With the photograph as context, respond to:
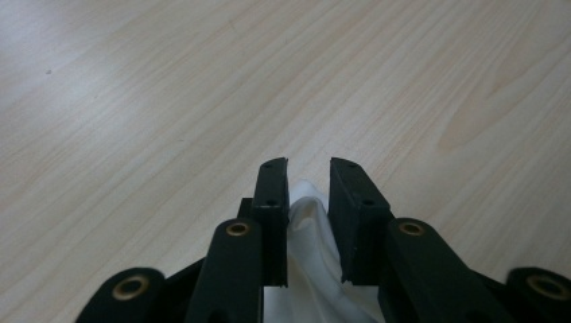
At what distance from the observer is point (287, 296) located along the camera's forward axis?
0.107 metres

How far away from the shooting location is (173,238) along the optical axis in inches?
5.82

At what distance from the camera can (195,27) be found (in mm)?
210

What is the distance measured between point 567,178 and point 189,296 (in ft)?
0.594

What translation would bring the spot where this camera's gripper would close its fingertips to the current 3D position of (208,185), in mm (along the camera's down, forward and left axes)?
(5, 45, 52)

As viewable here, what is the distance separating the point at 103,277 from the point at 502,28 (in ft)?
0.904

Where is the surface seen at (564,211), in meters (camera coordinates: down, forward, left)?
(0.024, 0.137, -0.132)

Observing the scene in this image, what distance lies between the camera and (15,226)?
15.7 cm

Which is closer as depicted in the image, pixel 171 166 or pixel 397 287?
pixel 397 287

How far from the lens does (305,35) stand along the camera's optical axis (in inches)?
7.82

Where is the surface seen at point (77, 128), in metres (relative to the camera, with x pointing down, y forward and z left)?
(-0.021, 0.181, 0.130)

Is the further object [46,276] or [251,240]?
[46,276]

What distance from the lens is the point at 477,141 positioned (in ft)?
0.512

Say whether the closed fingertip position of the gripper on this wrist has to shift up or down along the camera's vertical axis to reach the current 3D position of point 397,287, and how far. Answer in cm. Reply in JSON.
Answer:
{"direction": "down", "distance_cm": 2.2}

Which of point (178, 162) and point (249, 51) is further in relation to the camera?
point (249, 51)

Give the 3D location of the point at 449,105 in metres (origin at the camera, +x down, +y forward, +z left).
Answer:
(-0.032, 0.167, -0.094)

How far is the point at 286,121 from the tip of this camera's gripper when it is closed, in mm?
66

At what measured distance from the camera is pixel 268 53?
195 mm

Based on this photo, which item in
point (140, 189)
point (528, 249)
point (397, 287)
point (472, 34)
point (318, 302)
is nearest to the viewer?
point (397, 287)

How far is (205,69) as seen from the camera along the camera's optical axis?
7.60 inches

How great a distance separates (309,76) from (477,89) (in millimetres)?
99

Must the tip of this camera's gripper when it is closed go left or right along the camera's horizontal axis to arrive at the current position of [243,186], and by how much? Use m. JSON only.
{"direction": "left", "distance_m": 0.032}

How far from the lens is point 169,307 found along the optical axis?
0.060 meters

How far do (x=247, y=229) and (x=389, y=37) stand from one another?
0.175m

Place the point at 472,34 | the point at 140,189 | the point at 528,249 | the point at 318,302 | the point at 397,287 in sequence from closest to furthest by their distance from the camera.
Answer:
the point at 397,287 < the point at 318,302 < the point at 528,249 < the point at 140,189 < the point at 472,34

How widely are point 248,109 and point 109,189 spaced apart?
90mm

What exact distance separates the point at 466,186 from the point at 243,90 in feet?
0.446
